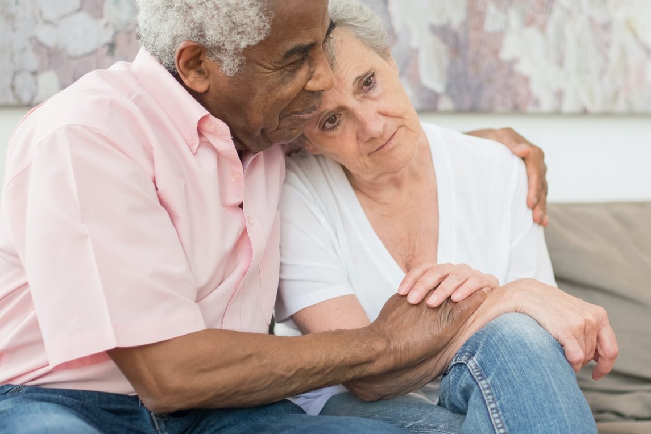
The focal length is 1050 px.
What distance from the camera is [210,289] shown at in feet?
4.38

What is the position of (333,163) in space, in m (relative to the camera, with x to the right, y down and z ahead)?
(0.01, -0.08, 1.67)

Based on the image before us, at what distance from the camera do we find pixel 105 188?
3.92 ft

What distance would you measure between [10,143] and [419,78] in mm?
1195

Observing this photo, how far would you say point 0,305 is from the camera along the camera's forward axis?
1294mm

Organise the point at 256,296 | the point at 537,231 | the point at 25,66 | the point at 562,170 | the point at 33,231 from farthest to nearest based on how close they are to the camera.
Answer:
the point at 562,170 > the point at 25,66 > the point at 537,231 > the point at 256,296 > the point at 33,231

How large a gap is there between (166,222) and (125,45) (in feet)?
3.26

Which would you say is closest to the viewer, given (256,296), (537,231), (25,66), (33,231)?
(33,231)

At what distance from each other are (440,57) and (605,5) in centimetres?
46

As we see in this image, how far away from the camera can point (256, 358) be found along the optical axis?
4.00ft

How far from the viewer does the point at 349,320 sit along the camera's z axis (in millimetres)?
1484

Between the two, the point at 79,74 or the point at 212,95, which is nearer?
the point at 212,95

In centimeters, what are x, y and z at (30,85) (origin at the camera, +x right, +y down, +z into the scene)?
(-56, -25, 209)

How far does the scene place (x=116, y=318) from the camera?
115cm

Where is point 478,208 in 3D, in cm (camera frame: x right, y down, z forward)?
(24, -1, 166)

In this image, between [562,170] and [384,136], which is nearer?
[384,136]

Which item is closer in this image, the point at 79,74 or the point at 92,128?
the point at 92,128

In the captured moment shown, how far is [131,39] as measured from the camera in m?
2.14

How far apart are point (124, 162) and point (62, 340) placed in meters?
0.22

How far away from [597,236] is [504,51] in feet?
1.85

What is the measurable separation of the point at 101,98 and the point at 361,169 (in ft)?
1.45

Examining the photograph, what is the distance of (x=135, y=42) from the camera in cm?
215

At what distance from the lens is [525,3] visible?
2419 millimetres
